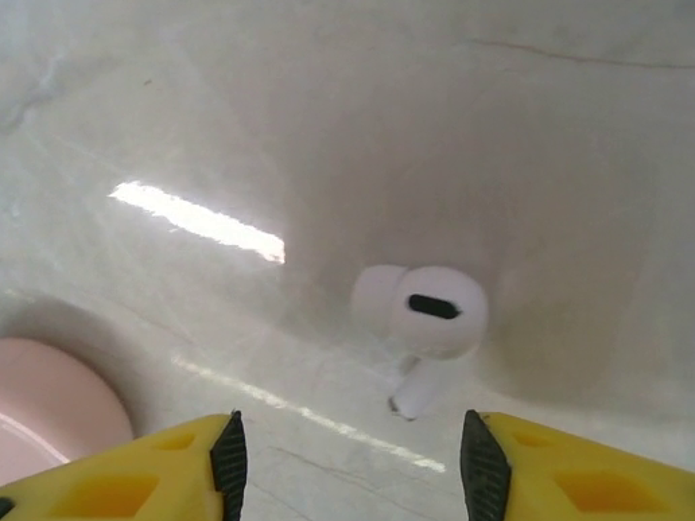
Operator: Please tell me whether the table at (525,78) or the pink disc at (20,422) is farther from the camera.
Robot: pink disc
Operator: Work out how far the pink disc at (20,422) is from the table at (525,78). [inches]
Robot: 4.8
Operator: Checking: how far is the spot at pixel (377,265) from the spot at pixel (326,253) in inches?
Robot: 0.4
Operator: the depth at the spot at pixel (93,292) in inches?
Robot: 4.6
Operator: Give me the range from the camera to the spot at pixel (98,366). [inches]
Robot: 5.0
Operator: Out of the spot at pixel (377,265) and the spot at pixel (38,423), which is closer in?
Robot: spot at pixel (377,265)
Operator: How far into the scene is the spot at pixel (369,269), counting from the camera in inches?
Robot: 3.8
